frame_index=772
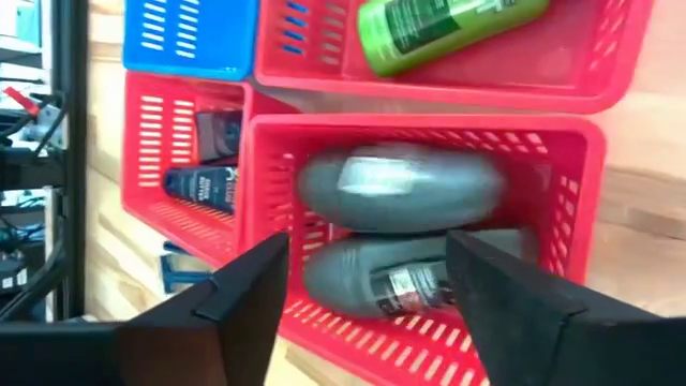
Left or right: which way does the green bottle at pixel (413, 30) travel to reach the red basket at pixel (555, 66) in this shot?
right
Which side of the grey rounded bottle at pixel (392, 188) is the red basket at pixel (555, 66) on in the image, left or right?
right
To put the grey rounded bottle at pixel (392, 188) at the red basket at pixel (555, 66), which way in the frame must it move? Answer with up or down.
up
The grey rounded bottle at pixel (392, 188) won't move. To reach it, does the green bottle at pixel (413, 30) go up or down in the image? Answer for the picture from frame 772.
down
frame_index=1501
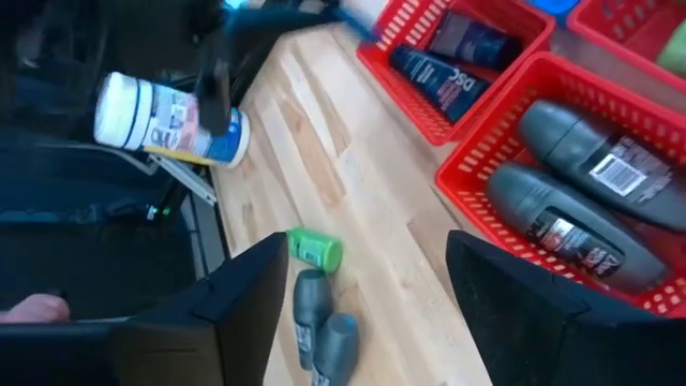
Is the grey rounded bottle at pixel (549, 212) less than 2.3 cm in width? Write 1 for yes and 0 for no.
0
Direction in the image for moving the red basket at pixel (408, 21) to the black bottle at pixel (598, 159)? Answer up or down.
down
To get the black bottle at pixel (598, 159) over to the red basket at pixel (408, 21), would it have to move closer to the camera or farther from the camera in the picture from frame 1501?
farther
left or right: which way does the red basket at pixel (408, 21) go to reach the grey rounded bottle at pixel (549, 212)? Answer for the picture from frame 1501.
right
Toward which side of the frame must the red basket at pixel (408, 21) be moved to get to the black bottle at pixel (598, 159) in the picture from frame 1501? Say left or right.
right
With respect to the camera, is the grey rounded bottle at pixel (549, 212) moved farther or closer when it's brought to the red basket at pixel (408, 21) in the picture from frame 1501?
farther
